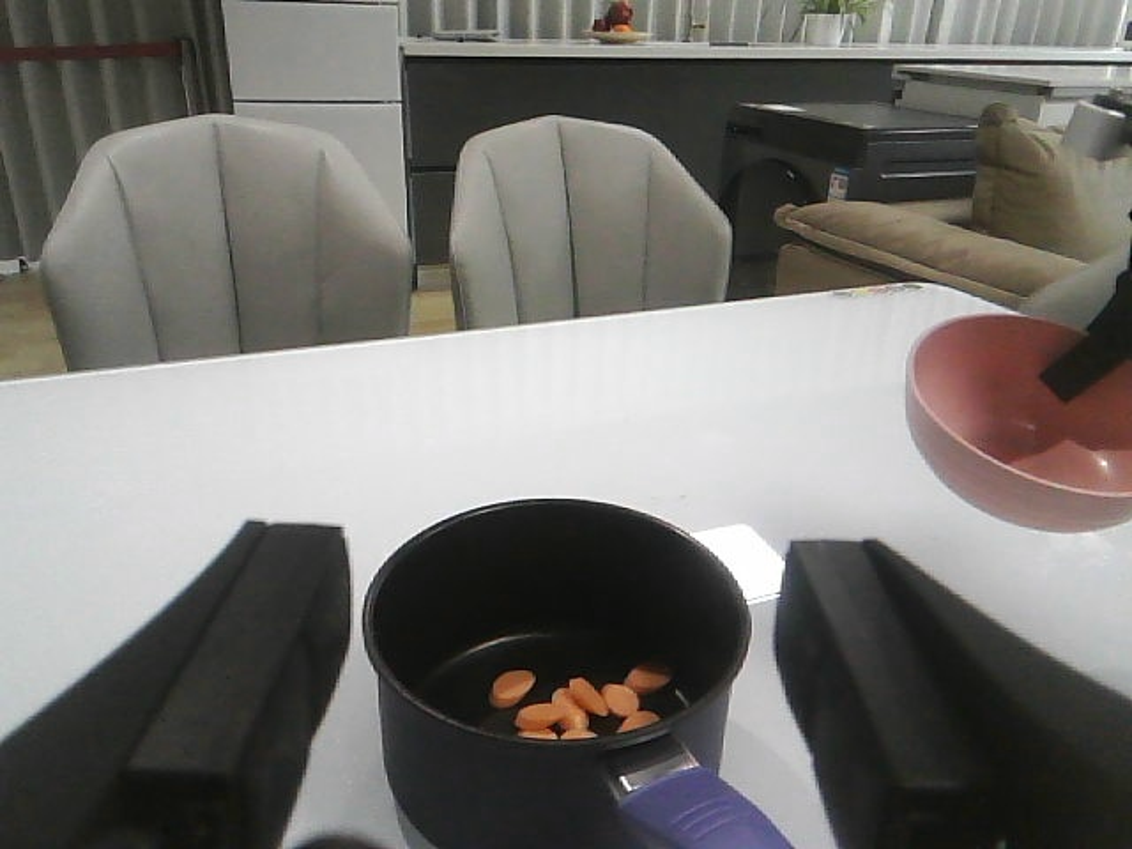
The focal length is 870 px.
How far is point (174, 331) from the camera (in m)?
1.192
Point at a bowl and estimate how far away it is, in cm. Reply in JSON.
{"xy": [1044, 460], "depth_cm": 45.7}
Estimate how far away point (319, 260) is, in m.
1.234
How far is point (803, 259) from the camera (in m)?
1.810
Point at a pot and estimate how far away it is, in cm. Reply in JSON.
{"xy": [556, 588], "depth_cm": 47.0}
